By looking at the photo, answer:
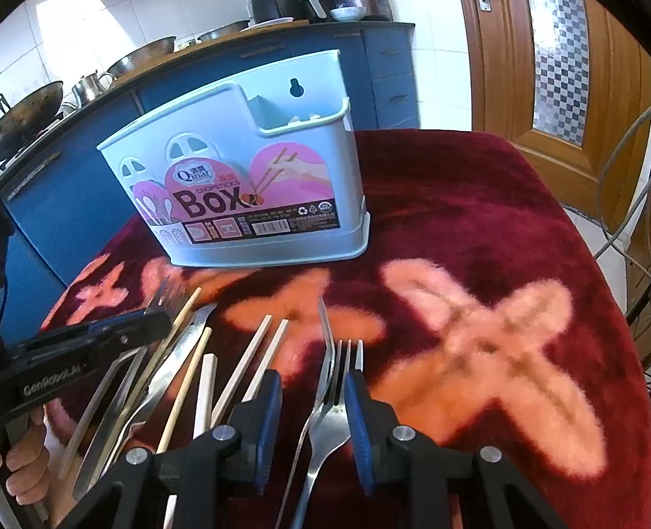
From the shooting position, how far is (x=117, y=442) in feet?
0.40

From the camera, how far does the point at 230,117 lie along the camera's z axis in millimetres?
147

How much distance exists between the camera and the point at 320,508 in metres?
0.09

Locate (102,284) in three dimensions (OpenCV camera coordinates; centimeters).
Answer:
(-25.2, 1.3, 26.3)

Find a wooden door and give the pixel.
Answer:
(550, 44)

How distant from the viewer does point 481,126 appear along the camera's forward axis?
1.19m

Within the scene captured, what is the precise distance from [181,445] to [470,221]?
0.26 meters

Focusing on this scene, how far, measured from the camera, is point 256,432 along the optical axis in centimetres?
7.2

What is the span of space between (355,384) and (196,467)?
67mm

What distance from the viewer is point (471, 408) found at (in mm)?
113

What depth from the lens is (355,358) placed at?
14.5 centimetres

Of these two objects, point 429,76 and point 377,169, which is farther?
point 429,76

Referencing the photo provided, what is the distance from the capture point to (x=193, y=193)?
0.616 ft

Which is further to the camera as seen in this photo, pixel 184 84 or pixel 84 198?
pixel 184 84

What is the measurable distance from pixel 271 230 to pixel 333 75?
0.12m

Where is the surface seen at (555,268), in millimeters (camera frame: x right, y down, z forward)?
(174, -4, 172)

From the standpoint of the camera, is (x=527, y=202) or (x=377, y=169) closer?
(x=527, y=202)

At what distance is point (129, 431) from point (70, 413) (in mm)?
81

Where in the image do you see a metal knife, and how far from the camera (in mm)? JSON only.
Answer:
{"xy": [196, 331], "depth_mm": 180}
